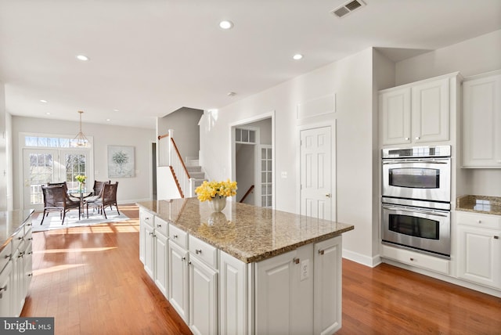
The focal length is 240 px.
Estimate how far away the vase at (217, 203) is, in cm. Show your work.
Endpoints: (218, 195), (218, 212)
Physical span ≈ 17.6 cm
Span in pixels = 212 - 195 = 17 px
Distance = focal length · physical span / span in pixels = 240 · 17.6 / 17 = 248.5 cm
